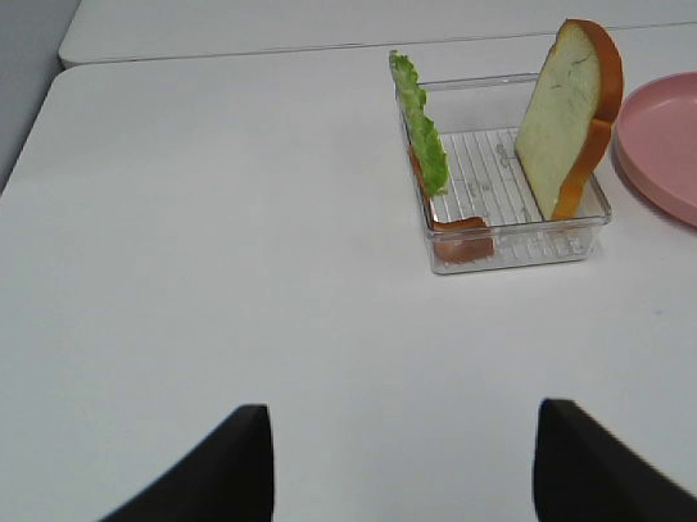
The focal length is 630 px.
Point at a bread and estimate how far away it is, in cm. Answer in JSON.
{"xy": [564, 135], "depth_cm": 47.2}
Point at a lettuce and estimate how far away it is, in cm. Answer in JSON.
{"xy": [426, 146], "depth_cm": 48.7}
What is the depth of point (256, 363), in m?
0.42
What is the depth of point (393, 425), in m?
0.40
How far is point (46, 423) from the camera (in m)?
0.40
